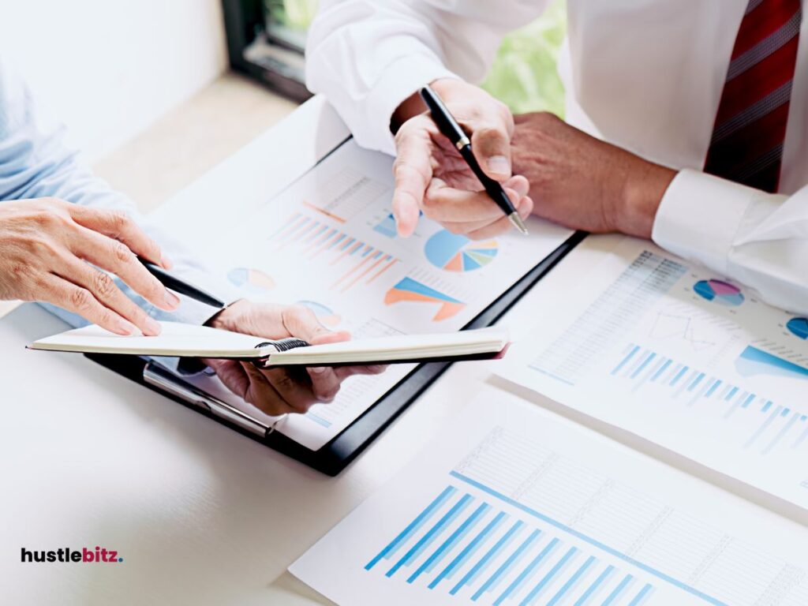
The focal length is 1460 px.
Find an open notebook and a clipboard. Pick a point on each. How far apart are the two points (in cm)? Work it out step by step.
Open notebook: pixel (282, 347), depth ≈ 85.5 cm
Clipboard: pixel (364, 422), depth ≈ 92.1 cm
Gap in the image plane ≈ 6.7 cm
Depth gap = 92.1 − 85.5 = 6.6 cm
Distance = √(gap in the image plane² + depth gap²) = √(6.7² + 6.6²) = 9.4 cm
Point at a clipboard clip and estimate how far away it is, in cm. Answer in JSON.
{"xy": [204, 401], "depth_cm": 92.6}
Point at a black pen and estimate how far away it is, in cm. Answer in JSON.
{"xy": [468, 155], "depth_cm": 100.3}
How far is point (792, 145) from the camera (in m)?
1.101
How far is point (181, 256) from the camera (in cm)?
99.9
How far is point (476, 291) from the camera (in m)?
1.005
